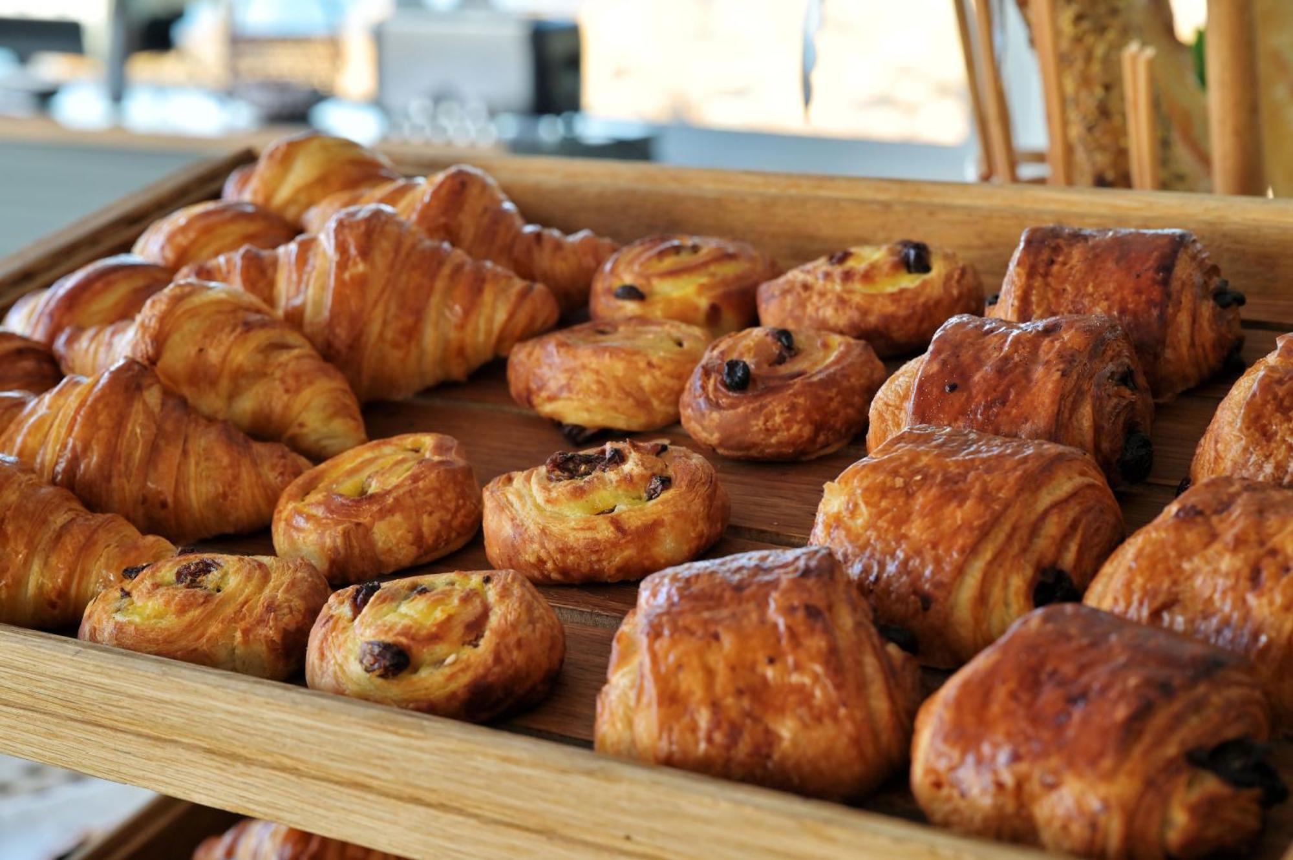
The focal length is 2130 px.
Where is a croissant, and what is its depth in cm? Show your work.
Location: (389, 301)
Endpoints: (182, 270), (549, 327)
Size in pixels = sqrt((549 - 182)**2 + (327 - 270)**2) = 371 px
Physical size ~ 12.5 cm
Depth = focal length * physical size / size in pixels = 2130 * 12.5 / 371 = 71.8 cm
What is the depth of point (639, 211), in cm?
81.3
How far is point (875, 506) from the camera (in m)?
0.538
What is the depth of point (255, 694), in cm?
51.5
